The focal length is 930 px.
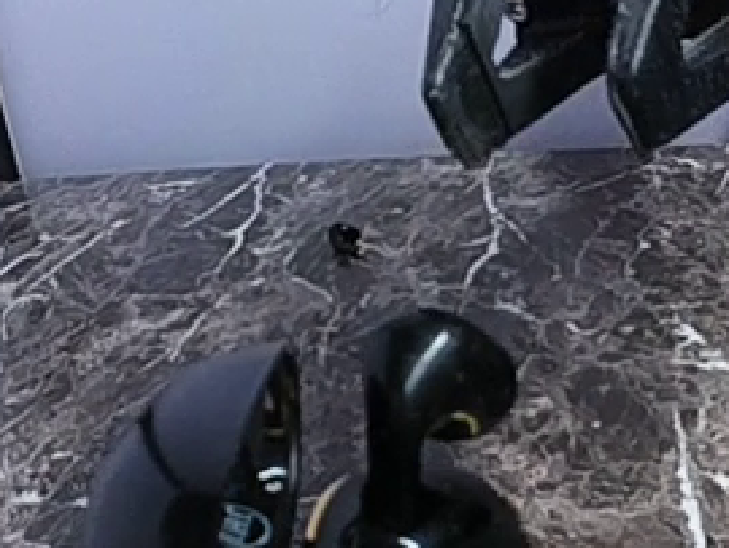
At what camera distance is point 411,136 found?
749 mm

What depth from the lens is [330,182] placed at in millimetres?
646

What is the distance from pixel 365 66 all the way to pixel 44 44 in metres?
0.308

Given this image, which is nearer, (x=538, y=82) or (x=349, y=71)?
(x=538, y=82)

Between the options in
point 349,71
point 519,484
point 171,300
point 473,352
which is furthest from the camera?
point 349,71

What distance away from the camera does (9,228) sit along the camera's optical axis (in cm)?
67.1

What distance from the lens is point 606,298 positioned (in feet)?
1.471

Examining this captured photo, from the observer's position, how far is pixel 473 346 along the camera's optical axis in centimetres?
10.2

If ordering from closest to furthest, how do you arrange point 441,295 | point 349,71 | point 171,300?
point 441,295, point 171,300, point 349,71

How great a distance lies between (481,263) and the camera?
0.503 metres

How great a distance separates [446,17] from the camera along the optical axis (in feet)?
0.463

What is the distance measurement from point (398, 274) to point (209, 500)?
42.6cm

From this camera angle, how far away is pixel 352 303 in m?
0.485

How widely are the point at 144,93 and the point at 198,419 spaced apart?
75.0 centimetres

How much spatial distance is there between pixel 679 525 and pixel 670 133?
0.211 meters

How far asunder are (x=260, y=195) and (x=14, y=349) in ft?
0.722

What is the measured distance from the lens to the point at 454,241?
531 millimetres

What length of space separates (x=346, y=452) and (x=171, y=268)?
229 millimetres

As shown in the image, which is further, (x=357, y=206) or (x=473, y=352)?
(x=357, y=206)

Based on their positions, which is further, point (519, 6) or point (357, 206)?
point (357, 206)

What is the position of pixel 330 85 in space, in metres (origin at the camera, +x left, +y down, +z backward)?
(0.028, -0.154, -0.747)

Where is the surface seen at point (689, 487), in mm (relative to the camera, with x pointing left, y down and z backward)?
(-117, 78, -315)

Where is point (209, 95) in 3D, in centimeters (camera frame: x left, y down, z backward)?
(13.4, -15.2, -78.0)
